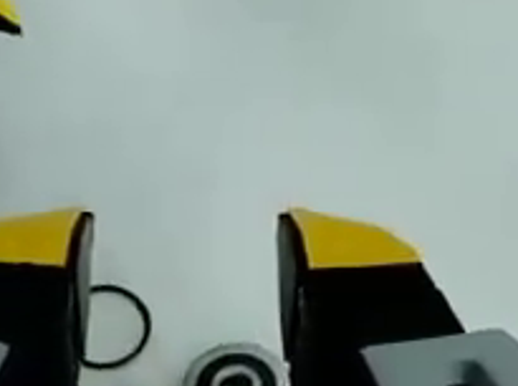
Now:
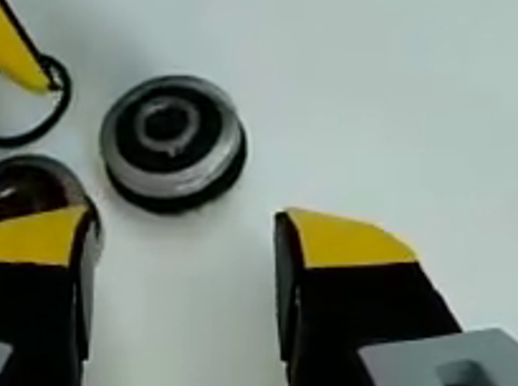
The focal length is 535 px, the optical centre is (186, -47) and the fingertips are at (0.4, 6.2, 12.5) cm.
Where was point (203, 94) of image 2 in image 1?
[261, 360]
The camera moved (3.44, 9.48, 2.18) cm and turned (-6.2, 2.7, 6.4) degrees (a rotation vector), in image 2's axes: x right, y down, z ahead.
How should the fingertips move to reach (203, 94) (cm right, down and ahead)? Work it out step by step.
In image 1: (261, 360)
Lens distortion: too large to triangulate
Depth ≈ 15.7 cm
Right of the camera ≈ 0.5 cm
Down from the camera ≈ 4.3 cm
From the fingertips = (right, down, depth) - fingertips = (0.5, 4.3, 15.7) - (0.4, 6.2, 12.5) = (0.1, -1.9, 3.2) cm
Between the fingers? no
